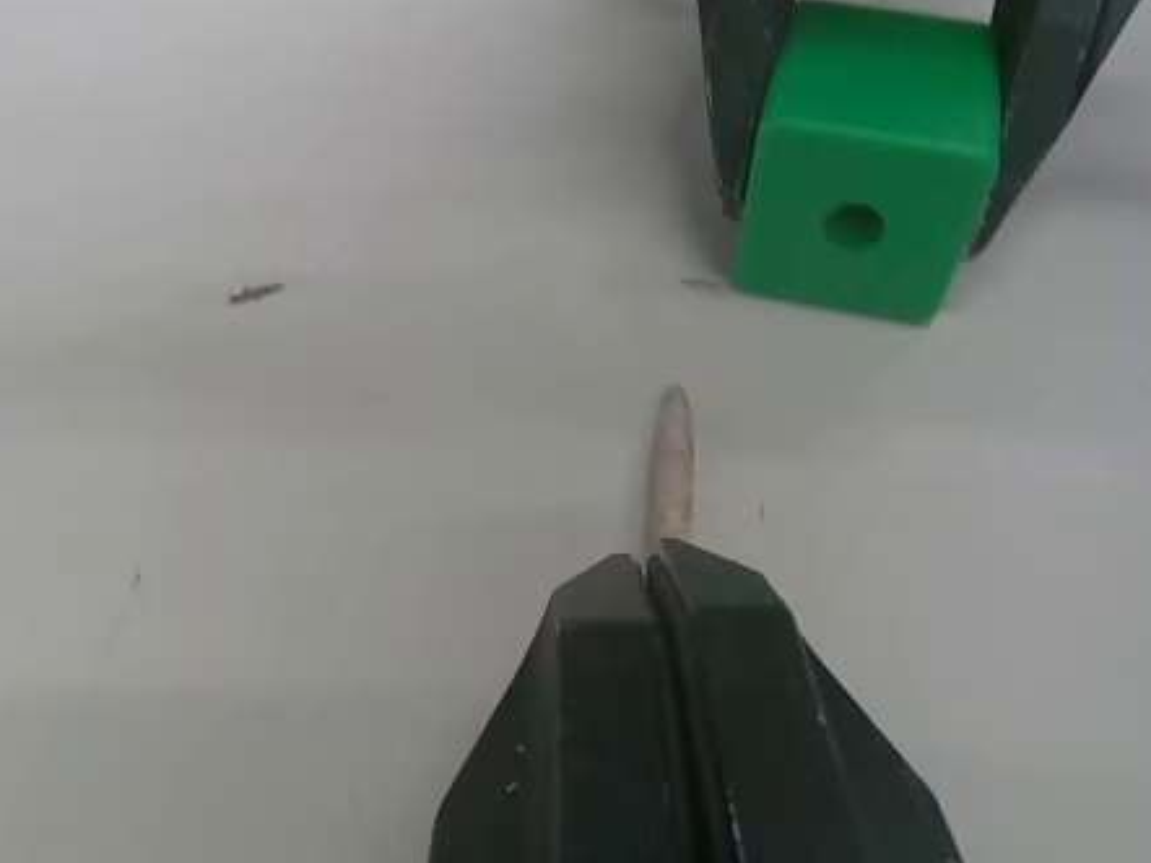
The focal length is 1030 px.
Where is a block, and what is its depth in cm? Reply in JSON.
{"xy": [876, 154], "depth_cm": 12.1}
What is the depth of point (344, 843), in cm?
9.4
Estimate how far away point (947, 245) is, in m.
0.127
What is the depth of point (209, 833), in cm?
9.5
